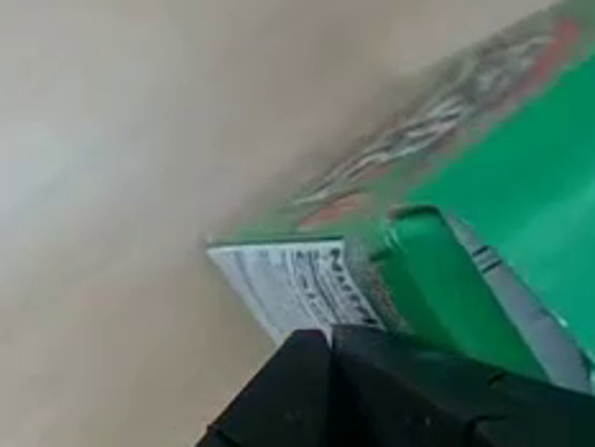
**Question:** The spot at pixel <37, 226> and the spot at pixel <532, 215>: which one is nearer to the camera?
**Answer:** The spot at pixel <532, 215>

**Question:** Give the depth of the spot at pixel <126, 269> relative to the camera. Measure in meters.
**Answer:** 0.199 m

**Question:** Give the depth of the spot at pixel <384, 85> relative to the camera. Measure in meters.
**Answer:** 0.220 m

**Question:** What's the depth of the spot at pixel <374, 333> in this frame? Measure in meters.
**Answer:** 0.099 m

**Question:** please estimate depth for the spot at pixel <271, 44>
Measure in meters.
**Answer:** 0.212 m

**Question:** Can you estimate how far the spot at pixel <126, 269> is from the spot at pixel <374, 333>? Measure in meters.
**Answer:** 0.112 m

